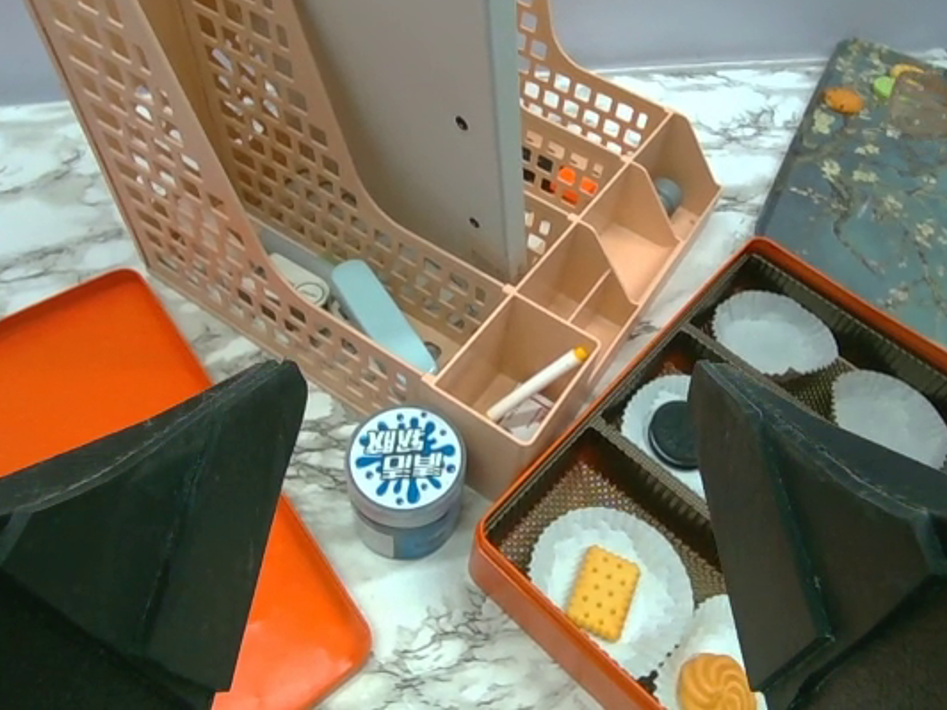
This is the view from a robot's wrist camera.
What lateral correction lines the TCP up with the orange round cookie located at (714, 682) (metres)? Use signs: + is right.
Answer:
0.108
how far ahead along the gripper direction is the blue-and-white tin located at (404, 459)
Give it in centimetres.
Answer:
8.9
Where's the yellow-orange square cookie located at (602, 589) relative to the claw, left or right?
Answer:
right
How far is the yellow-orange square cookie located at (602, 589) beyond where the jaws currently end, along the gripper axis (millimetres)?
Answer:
42
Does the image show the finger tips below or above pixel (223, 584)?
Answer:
above
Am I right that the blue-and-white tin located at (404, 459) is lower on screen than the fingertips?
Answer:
yes
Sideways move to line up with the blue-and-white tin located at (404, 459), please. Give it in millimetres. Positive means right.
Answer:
-57
